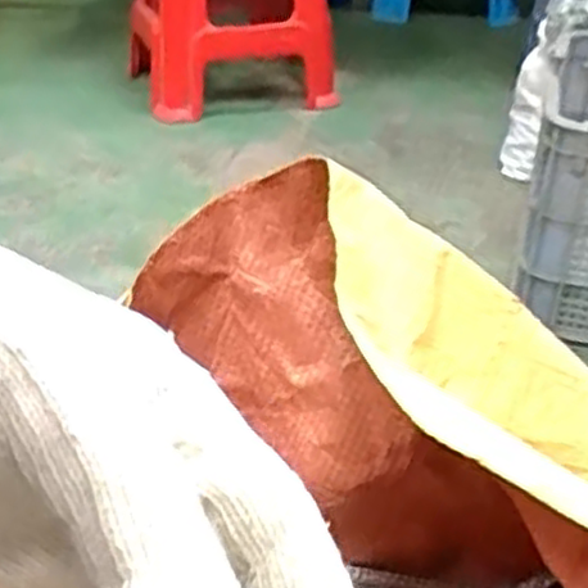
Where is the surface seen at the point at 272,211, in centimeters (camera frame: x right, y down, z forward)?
(-1.1, -4.2, 46.0)

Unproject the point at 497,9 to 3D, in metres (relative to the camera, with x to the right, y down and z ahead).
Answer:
(0.518, -0.726, 2.371)

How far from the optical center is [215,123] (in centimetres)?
190.2

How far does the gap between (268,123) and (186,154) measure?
20.4 centimetres

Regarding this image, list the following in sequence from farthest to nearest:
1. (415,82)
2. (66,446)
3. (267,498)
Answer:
(415,82), (267,498), (66,446)

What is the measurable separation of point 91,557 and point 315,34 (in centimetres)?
171.9

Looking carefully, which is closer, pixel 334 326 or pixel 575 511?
pixel 575 511

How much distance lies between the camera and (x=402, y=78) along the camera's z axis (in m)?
2.40

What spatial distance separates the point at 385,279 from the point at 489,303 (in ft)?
0.15

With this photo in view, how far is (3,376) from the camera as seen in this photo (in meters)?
0.18

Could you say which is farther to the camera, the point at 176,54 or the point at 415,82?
the point at 415,82

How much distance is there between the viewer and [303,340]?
47.2 centimetres

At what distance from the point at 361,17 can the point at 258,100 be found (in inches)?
30.34

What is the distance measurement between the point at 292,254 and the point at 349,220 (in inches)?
3.10

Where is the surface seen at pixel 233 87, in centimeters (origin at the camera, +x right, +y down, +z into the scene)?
(-13.5, -45.0, 198.2)

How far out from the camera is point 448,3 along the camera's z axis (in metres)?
2.54

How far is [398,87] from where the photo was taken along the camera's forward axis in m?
2.39

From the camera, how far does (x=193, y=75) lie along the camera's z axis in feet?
5.83

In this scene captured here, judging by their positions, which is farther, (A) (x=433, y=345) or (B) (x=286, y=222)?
(B) (x=286, y=222)

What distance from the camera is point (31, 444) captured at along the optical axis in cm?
17.6

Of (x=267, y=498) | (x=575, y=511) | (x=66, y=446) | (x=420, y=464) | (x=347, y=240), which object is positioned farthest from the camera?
(x=420, y=464)

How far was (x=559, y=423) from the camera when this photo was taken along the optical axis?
40.3 centimetres

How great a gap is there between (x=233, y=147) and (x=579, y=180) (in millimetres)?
942
